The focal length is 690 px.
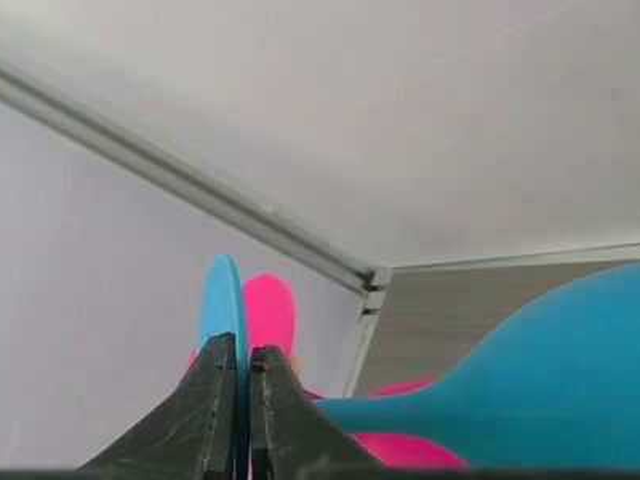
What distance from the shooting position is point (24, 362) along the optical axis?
626 millimetres

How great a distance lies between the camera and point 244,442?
10.9 centimetres

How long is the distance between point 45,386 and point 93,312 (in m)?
0.085

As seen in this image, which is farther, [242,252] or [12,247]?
[242,252]

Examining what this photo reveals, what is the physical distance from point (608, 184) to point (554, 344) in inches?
15.07

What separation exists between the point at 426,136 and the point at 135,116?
281 mm

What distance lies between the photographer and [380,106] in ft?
1.674

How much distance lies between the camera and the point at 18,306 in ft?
2.056

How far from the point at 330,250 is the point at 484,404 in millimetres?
657

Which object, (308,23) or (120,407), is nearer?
(308,23)

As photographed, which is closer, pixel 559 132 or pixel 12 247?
pixel 559 132

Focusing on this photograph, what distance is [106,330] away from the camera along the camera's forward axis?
0.674 metres

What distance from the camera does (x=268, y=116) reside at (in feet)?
1.882

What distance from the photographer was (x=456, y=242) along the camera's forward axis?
0.682m

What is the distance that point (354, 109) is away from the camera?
524 mm

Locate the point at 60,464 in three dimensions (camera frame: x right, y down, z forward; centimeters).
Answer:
(-25.1, 21.7, 63.6)

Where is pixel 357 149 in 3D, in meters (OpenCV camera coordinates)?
(0.029, -0.074, 0.580)

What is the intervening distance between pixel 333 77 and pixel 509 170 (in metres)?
0.151

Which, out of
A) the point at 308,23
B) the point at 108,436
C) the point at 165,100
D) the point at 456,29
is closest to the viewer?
the point at 456,29

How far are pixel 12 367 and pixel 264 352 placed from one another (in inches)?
22.32

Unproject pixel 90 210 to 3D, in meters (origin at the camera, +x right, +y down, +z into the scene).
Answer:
(-0.230, -0.029, 0.676)

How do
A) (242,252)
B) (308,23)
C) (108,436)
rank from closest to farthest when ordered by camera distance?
(308,23)
(108,436)
(242,252)

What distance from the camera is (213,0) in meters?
0.456
